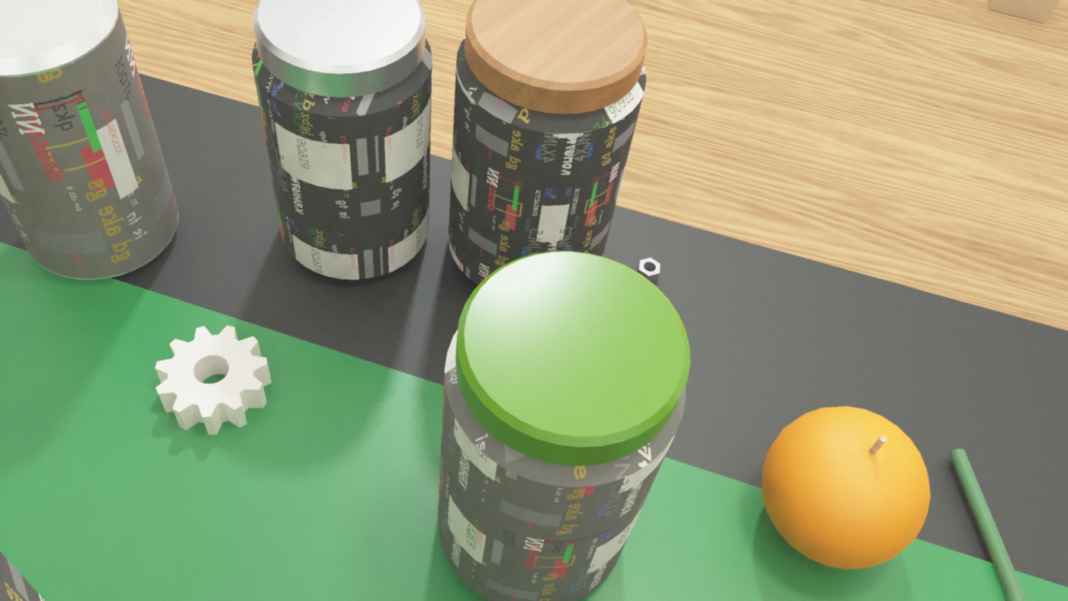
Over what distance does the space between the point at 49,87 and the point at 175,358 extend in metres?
0.113

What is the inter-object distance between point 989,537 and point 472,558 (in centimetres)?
21.2

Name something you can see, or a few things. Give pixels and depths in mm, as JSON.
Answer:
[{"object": "gear", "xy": [220, 395], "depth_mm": 377}]

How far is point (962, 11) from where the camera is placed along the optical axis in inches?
80.32

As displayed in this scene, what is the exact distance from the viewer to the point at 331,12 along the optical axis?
0.355 m

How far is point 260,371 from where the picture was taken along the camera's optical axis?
0.388 meters

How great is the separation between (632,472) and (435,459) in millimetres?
137

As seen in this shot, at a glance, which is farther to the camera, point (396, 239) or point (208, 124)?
point (208, 124)

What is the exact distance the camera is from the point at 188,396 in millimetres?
375

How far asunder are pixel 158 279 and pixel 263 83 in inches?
4.74

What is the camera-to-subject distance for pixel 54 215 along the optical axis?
0.382 m

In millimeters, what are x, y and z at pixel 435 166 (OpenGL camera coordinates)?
(-50, 68, -485)

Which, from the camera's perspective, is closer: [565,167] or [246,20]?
[565,167]

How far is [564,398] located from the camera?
0.843 feet

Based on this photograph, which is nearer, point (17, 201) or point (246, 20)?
point (17, 201)

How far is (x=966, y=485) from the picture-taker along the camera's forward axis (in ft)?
1.307

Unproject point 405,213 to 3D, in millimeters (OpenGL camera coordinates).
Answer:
(-55, 37, -411)

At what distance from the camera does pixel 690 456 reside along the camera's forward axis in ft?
1.314
